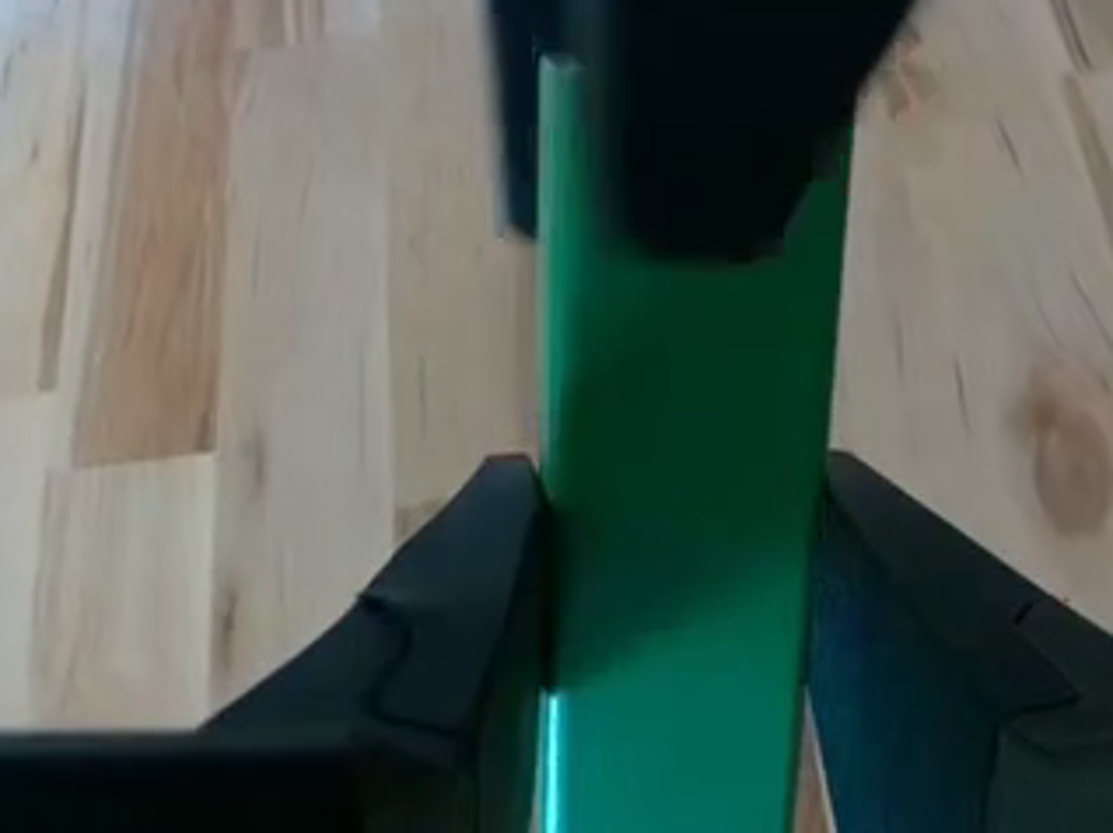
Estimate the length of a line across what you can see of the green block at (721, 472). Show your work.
Actual size ≈ 2.3 cm
Edges: (544, 472), (820, 472)
Size in pixels = 820 - 544 = 276 px
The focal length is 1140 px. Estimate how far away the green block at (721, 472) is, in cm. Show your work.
Distance from the camera = focal length × actual size / size in pixels = 1140 × 2.3 / 276 = 9.5 cm
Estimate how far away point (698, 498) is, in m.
0.09
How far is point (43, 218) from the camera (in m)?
0.31
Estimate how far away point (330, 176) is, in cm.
30.3
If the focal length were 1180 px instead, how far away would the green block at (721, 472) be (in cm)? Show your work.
Distance from the camera = focal length × actual size / size in pixels = 1180 × 2.3 / 276 = 9.8 cm
